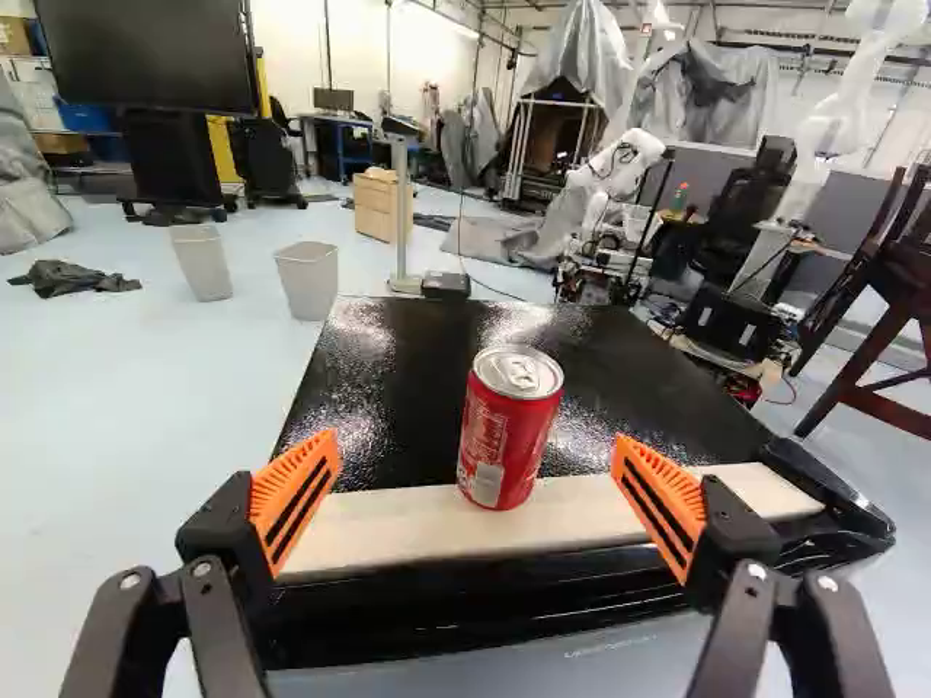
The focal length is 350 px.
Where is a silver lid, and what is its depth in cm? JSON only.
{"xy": [518, 371], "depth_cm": 20.4}
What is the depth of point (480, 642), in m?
0.202
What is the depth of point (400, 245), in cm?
242.6
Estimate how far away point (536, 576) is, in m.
0.216
